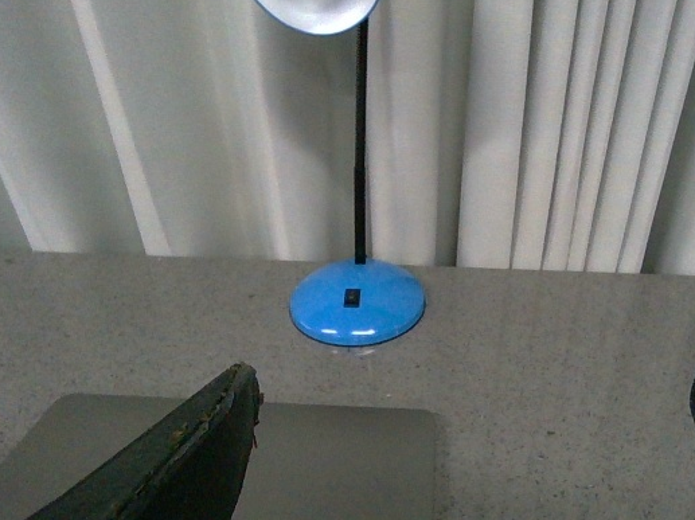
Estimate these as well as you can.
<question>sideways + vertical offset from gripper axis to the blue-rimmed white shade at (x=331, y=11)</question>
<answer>Move the gripper 75 mm to the left and 32 mm up.</answer>
